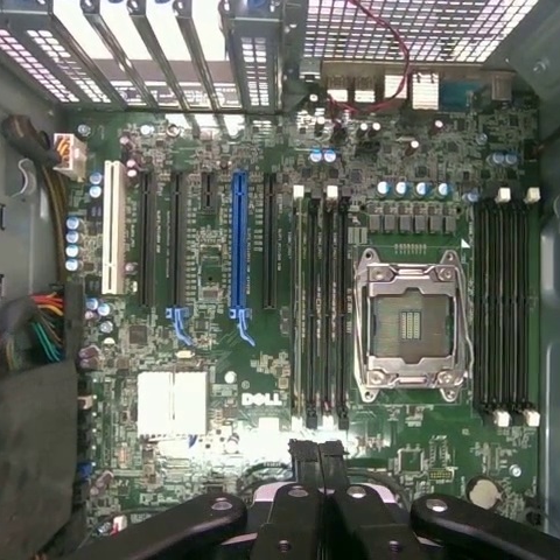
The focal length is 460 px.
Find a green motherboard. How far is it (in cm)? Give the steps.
Pixel: (238, 326)
Edges: (87, 309), (536, 306)
Size in the image = sqrt((536 - 87)**2 + (309 - 306)**2) = 449 px
Real size ~ 30.4 cm
Depth = focal length * real size / size in the image = 460 * 30.4 / 449 = 31.1 cm
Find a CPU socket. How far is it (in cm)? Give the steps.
Pixel: (411, 344)
Edges: (412, 264), (413, 388)
Size in the image = sqrt((413 - 412)**2 + (388 - 264)**2) = 124 px
Real size ~ 8.3 cm
Depth = focal length * real size / size in the image = 460 * 8.3 / 124 = 30.8 cm
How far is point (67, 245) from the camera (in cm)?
30.3
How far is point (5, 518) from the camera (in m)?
0.212
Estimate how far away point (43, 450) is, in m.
0.244
